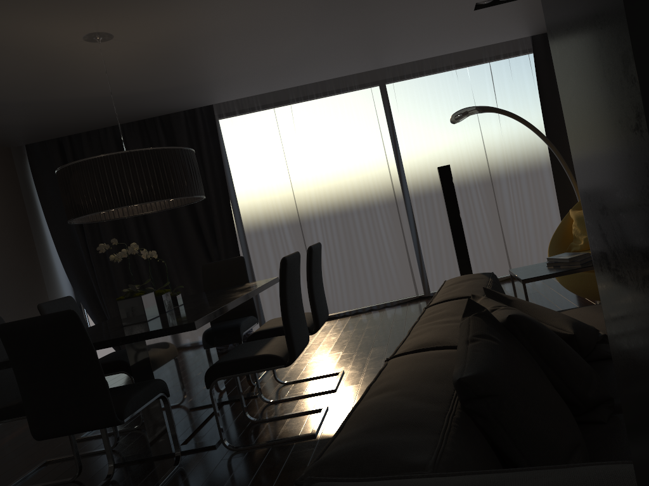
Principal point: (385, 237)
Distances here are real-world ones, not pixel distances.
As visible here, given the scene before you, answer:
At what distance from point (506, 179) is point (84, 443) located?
4637mm

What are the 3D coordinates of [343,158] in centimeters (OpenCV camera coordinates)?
(-47, -88, 617)

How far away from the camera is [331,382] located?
3.86 m

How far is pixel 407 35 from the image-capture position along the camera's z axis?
475 centimetres

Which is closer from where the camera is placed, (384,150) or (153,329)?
(153,329)

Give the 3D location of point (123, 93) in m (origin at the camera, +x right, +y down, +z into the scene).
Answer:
(-2.19, -1.21, 4.66)

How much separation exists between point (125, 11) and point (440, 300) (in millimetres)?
2431

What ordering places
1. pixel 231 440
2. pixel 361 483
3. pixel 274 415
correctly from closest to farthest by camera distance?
pixel 361 483 → pixel 231 440 → pixel 274 415

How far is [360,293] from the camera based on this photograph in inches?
245

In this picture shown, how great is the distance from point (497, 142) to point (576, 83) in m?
6.17

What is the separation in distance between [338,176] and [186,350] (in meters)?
3.07

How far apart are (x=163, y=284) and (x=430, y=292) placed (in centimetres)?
292

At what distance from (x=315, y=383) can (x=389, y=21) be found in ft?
9.10

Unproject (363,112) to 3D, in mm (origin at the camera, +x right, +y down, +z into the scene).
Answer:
(-244, -1378, 6131)

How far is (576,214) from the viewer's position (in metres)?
4.68

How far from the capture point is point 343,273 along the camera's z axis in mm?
6227

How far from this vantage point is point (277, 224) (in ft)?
20.4

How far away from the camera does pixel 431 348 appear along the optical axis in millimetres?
1625

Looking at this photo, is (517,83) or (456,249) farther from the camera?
(517,83)

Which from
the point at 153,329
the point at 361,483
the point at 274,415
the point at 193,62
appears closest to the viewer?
the point at 361,483

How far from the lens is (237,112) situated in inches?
242

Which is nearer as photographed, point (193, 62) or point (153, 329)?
point (153, 329)

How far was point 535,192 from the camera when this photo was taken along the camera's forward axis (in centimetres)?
629
